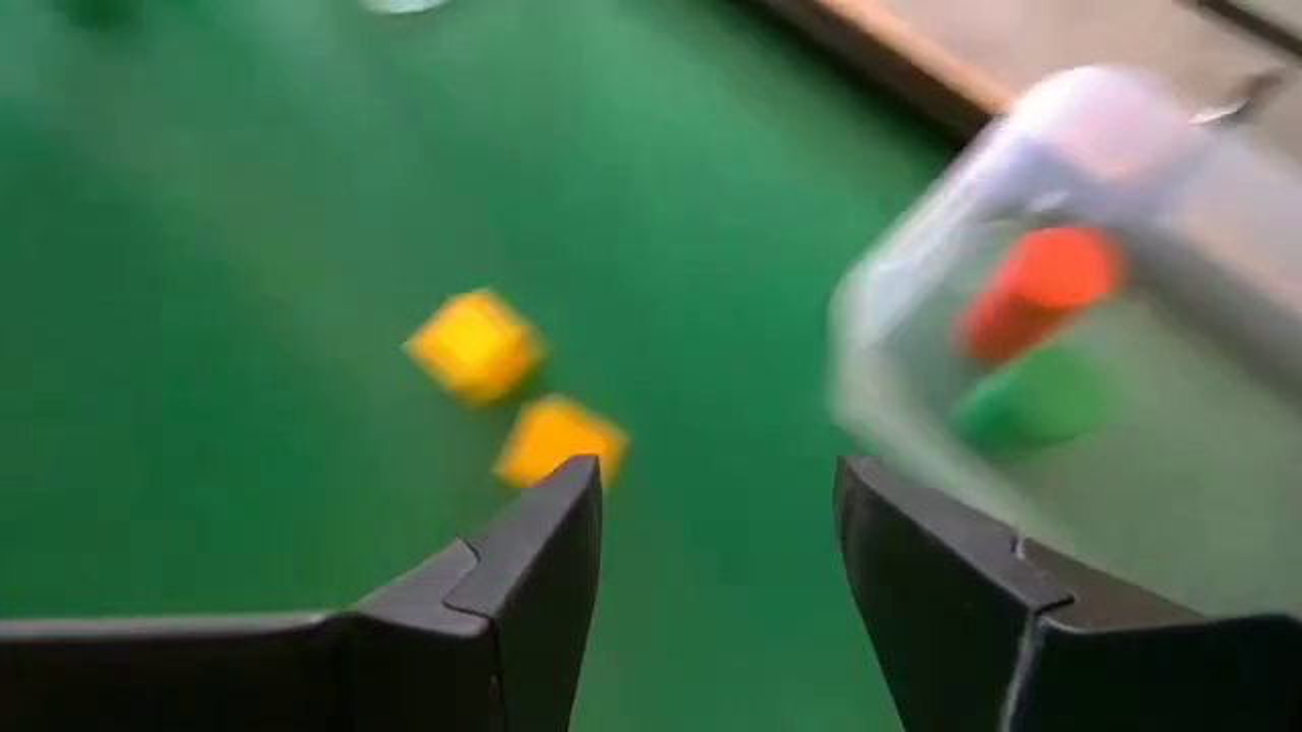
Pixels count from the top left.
**To get the red block seen at <1034, 285> to the green block seen at <1034, 399>, which way does it have to go in the frame: down or up? Format: JSON**
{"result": "down"}

**Check this for me: is the green block seen at <1034, 399> narrower than 2 centimetres? Format: JSON**
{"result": false}

